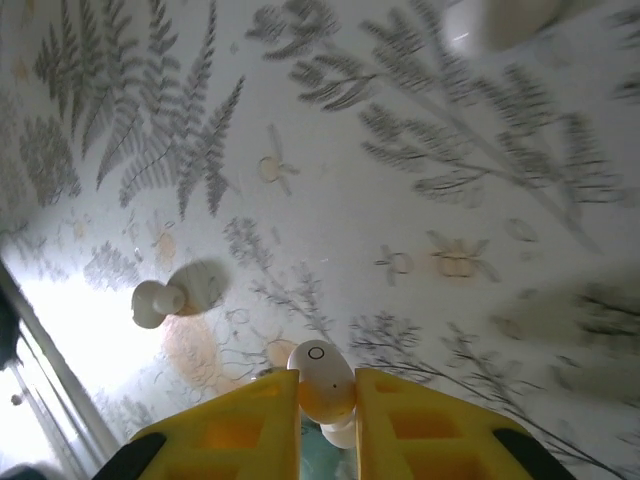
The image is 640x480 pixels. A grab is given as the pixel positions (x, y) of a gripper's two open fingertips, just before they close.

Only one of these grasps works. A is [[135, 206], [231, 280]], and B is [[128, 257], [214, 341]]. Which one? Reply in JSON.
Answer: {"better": "B", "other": "misses"}

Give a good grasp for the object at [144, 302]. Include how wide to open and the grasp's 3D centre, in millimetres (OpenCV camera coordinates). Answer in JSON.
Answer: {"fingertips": [[151, 251], [182, 346]], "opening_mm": 42, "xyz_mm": [-66, 25, 165]}

